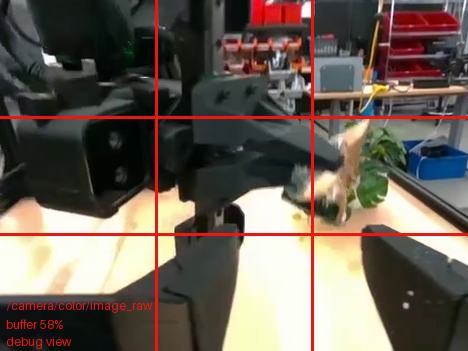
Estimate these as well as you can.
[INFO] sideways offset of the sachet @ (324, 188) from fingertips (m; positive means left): -0.016
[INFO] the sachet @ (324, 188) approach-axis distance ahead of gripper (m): 0.047
